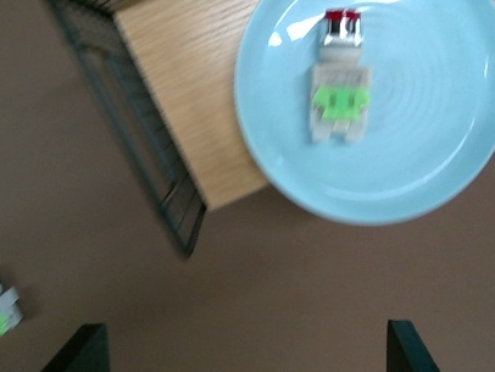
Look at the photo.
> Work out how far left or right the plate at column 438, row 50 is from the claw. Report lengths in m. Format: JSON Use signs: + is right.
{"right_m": 0.112}
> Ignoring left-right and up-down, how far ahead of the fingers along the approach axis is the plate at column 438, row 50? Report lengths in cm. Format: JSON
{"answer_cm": 15.0}
